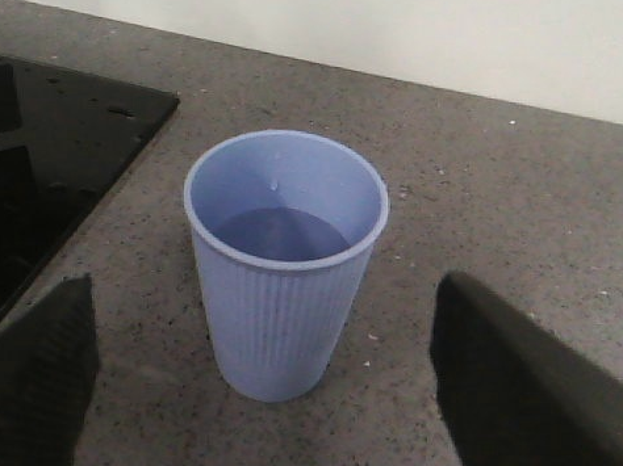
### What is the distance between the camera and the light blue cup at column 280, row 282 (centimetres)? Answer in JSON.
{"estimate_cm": 23.3}

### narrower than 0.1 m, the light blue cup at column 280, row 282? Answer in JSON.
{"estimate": true}

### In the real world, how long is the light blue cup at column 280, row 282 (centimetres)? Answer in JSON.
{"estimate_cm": 11.7}

